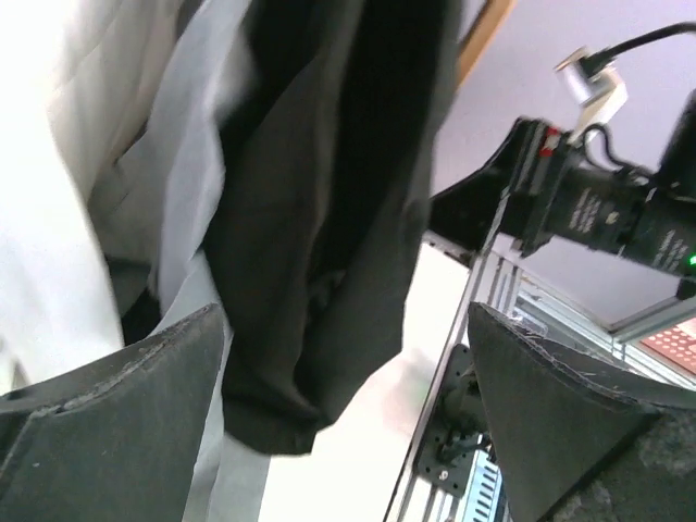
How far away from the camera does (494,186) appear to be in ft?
0.97

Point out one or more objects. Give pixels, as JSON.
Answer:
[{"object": "grey shirt", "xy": [179, 185]}]

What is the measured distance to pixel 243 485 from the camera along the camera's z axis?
17.06 inches

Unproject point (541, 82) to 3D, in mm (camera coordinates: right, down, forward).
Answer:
(245, -232, 541)

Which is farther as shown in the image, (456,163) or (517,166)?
(456,163)

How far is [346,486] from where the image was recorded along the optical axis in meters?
0.48

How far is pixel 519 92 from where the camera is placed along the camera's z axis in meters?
0.56

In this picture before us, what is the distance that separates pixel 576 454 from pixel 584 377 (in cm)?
1.4

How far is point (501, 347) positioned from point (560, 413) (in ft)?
0.10

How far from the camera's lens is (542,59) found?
1.712ft

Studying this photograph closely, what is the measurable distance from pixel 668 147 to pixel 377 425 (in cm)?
42.4

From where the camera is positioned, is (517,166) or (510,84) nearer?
(517,166)

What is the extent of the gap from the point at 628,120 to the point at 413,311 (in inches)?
14.98

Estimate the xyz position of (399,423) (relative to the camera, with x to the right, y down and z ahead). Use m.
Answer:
(0.062, 0.209, 0.544)

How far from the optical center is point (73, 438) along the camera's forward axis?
0.221 feet

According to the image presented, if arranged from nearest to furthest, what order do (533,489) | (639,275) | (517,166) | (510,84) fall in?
1. (533,489)
2. (517,166)
3. (510,84)
4. (639,275)

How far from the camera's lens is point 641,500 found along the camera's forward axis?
0.212ft

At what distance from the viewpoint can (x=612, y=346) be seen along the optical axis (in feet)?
2.42
